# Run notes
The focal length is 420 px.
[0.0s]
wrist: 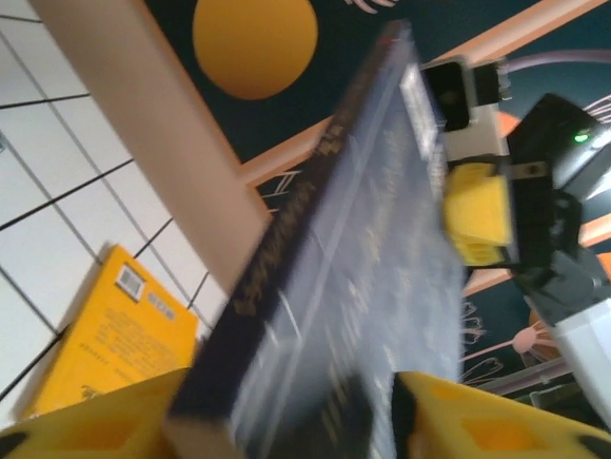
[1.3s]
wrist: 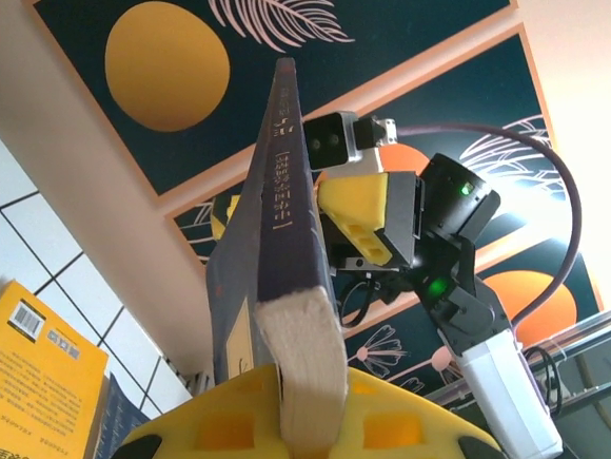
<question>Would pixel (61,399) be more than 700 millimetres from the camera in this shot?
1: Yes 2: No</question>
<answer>2</answer>
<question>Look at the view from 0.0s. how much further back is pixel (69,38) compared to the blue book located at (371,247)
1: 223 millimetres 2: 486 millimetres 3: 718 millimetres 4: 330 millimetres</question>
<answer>2</answer>
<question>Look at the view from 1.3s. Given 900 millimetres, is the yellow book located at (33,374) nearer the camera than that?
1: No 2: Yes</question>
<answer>2</answer>
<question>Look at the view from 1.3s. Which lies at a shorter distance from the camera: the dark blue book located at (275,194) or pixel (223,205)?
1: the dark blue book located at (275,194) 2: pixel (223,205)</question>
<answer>1</answer>
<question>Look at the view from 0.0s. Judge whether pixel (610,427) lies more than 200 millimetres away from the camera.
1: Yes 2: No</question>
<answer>1</answer>
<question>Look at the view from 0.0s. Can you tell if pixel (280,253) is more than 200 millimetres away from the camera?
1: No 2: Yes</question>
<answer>1</answer>
